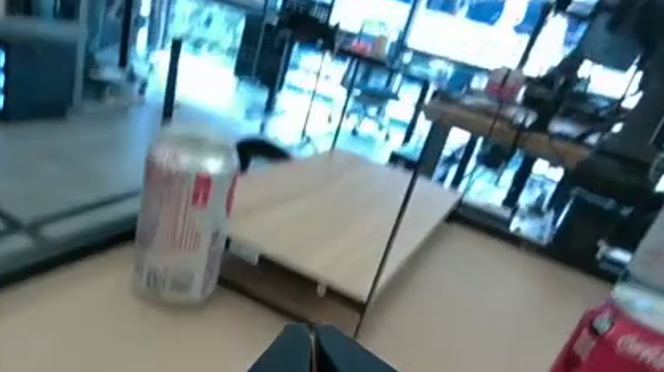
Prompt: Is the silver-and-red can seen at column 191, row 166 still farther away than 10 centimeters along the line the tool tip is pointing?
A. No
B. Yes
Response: B

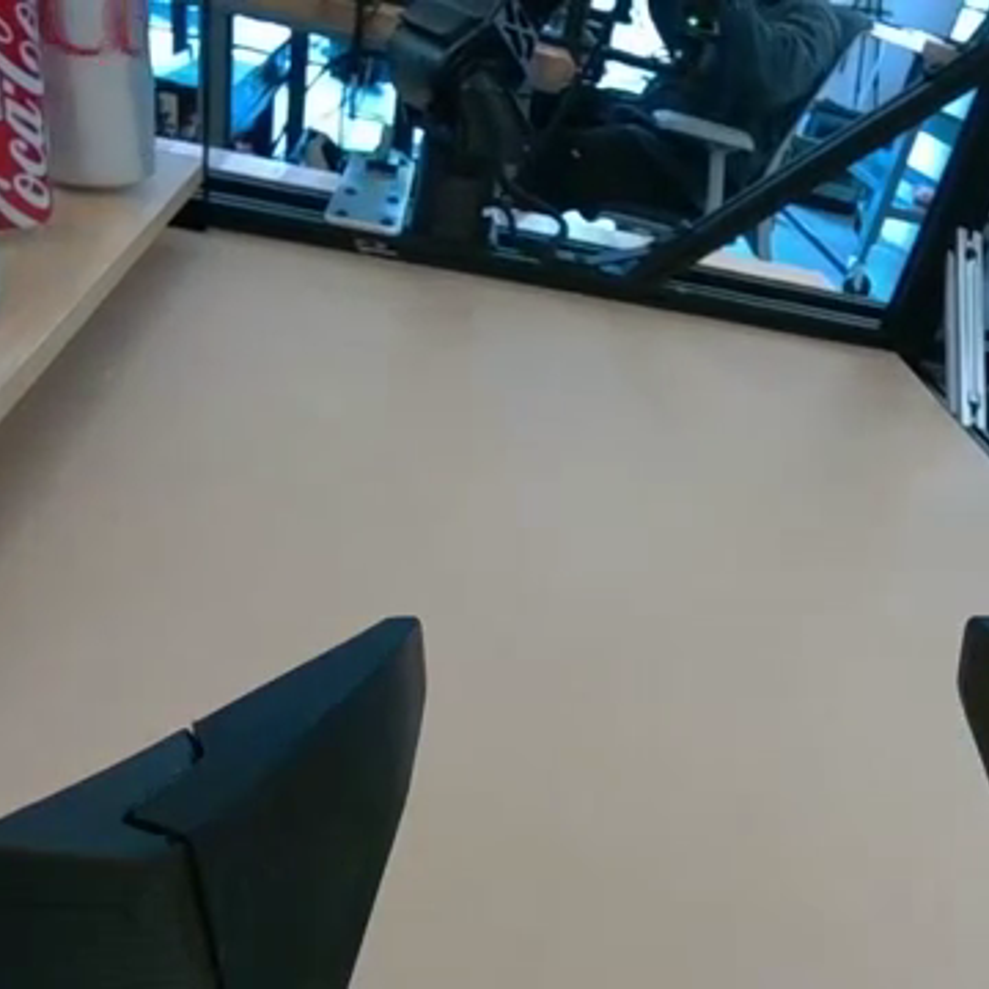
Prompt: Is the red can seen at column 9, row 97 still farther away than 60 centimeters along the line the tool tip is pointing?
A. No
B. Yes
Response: A

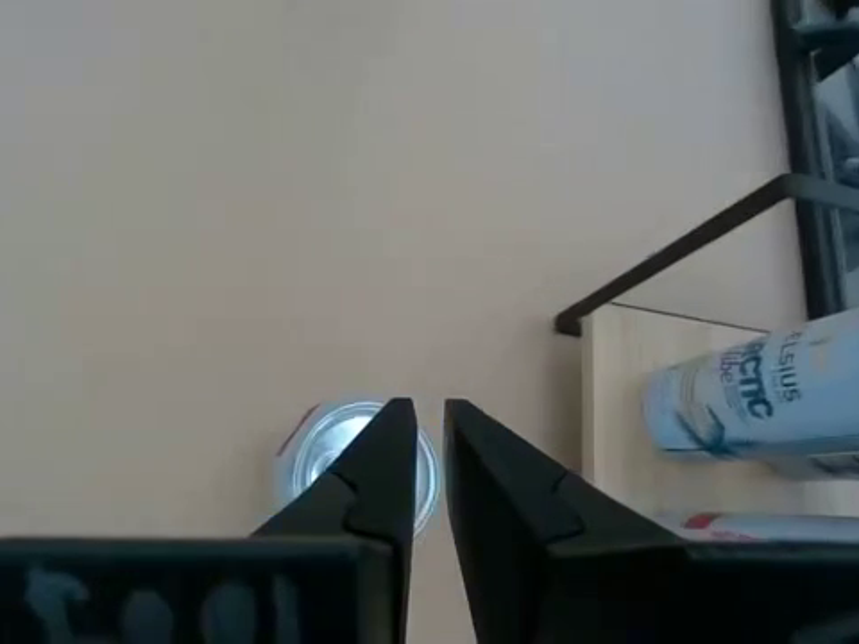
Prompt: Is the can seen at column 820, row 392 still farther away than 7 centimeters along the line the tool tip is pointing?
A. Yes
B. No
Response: A

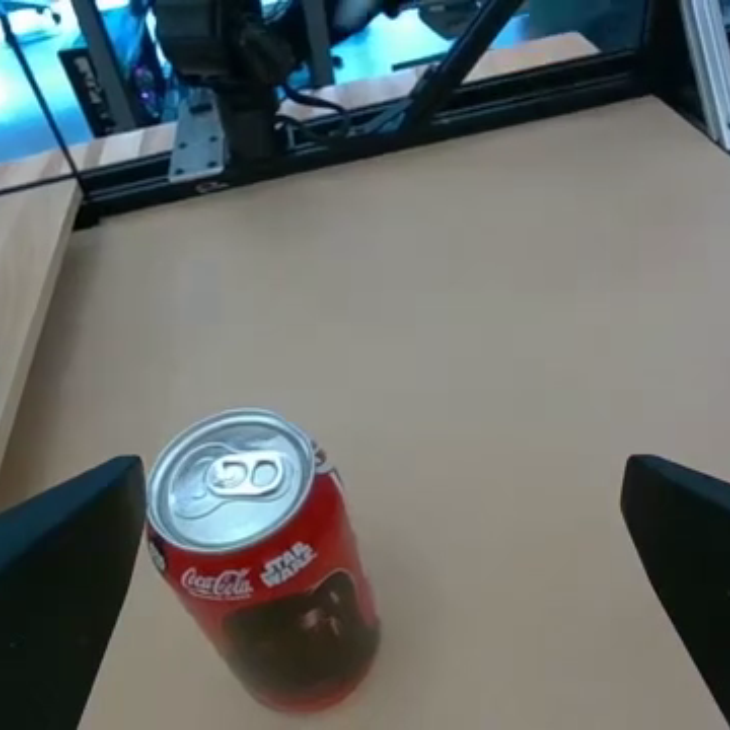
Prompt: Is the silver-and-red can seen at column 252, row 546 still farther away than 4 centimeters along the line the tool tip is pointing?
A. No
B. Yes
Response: B

